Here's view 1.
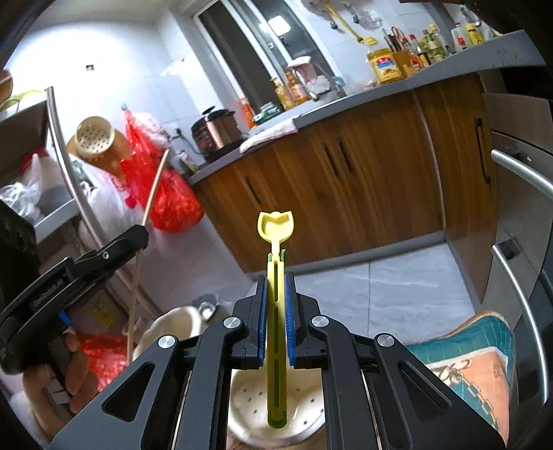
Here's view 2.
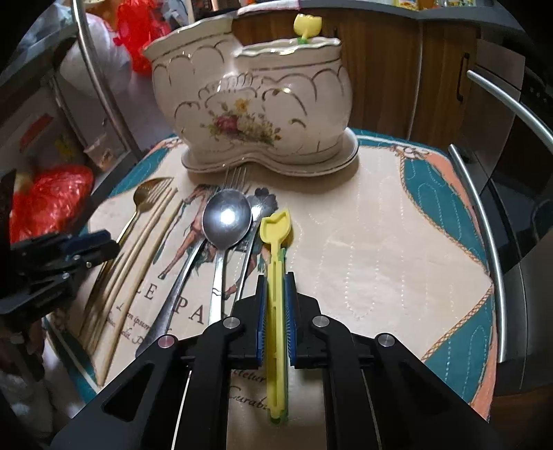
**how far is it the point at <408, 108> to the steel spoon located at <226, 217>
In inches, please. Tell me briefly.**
About 41.1 in apart.

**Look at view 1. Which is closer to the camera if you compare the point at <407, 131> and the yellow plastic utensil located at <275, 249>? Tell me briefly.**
The yellow plastic utensil located at <275, 249>, it seems.

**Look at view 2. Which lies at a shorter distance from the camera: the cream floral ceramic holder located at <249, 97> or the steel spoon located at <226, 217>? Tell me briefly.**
The cream floral ceramic holder is nearer.

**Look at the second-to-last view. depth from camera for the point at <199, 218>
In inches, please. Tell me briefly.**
That's 38.3 in.

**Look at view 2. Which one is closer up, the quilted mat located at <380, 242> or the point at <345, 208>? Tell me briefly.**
Closer: the quilted mat located at <380, 242>

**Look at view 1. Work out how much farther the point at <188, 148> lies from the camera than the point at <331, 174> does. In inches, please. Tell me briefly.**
Looks like 12.0 in.

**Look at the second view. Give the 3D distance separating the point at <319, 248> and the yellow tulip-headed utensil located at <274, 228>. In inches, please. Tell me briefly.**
1.4 in or so.

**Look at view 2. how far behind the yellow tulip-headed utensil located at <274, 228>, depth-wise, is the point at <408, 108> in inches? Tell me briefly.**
by 23.5 in

